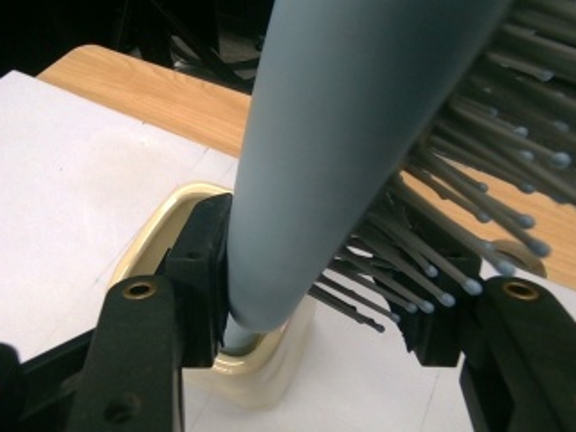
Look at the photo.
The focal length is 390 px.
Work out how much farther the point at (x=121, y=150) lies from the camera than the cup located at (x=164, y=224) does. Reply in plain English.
From the viewpoint, the point at (x=121, y=150) is farther than the cup located at (x=164, y=224) by approximately 0.170 meters.
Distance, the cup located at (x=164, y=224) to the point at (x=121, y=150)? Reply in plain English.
The vector from the cup located at (x=164, y=224) to the point at (x=121, y=150) has a length of 0.206 meters.
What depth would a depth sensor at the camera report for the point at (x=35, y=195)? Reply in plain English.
Measured from the camera, the point at (x=35, y=195) is 0.335 meters away.
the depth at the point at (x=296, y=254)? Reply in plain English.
From the look of it, the point at (x=296, y=254) is 0.070 meters from the camera.
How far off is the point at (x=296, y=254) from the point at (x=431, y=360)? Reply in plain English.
The distance separating the point at (x=431, y=360) and the point at (x=296, y=254) is roughly 0.040 meters.
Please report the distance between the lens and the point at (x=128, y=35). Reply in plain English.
Along the camera's viewing axis, the point at (x=128, y=35) is 1.306 meters out.
